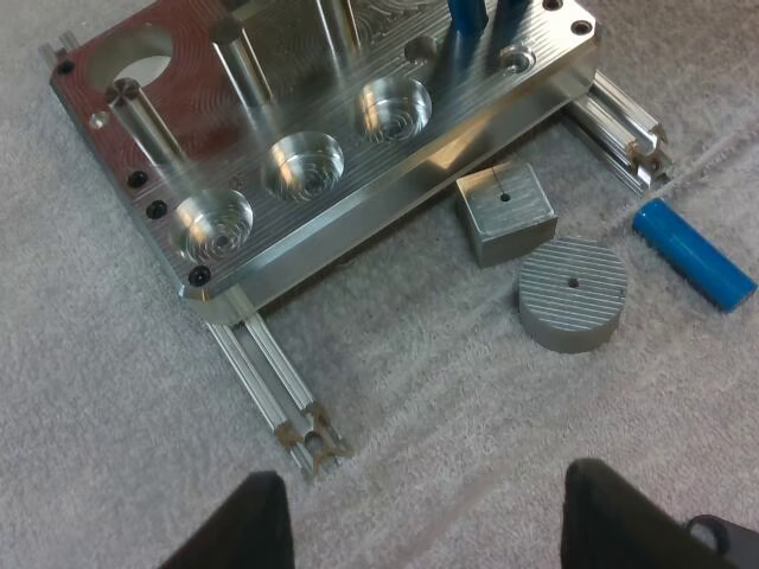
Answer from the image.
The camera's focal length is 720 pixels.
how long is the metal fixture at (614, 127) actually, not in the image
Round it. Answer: roughly 6cm
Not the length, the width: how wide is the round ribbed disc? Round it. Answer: roughly 5cm
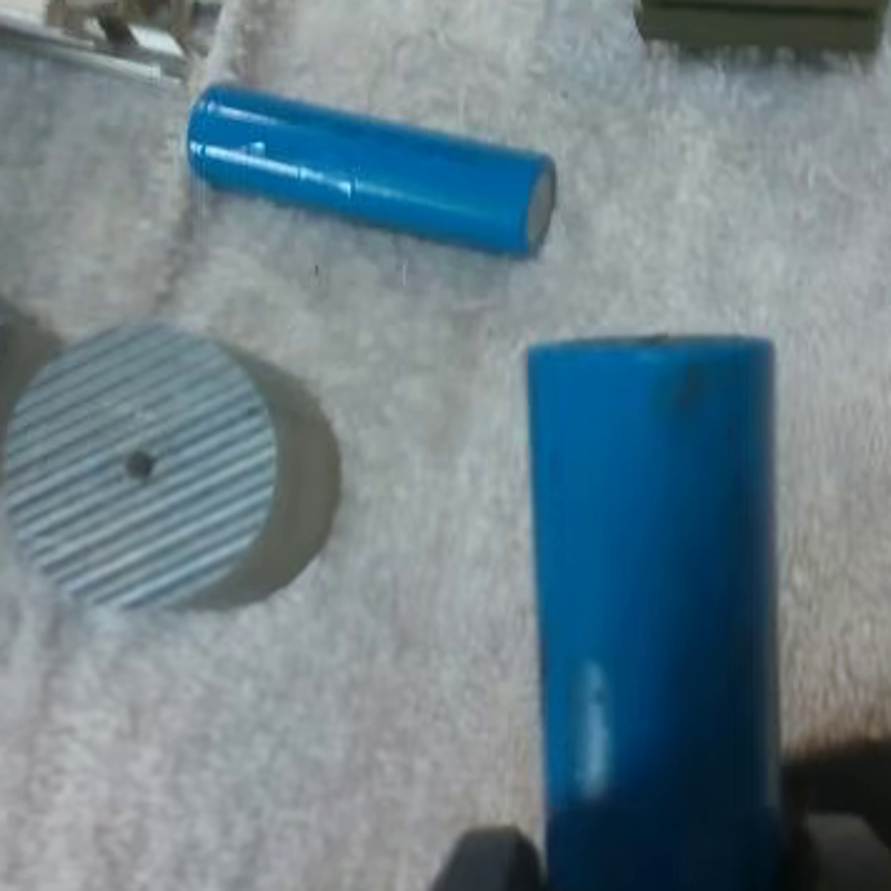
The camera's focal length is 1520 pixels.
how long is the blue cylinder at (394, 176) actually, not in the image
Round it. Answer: roughly 7cm
